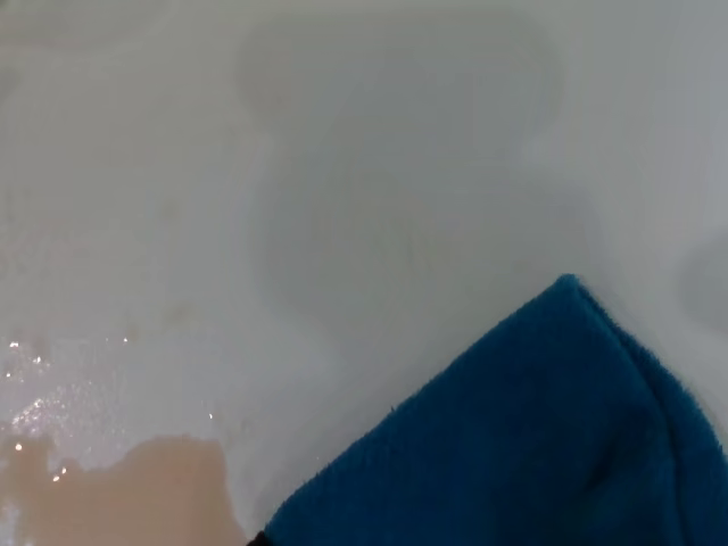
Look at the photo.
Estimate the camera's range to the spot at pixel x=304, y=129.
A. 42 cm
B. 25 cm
B
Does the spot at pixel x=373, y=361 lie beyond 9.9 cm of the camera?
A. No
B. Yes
B
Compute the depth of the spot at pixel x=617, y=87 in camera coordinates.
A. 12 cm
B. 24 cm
B
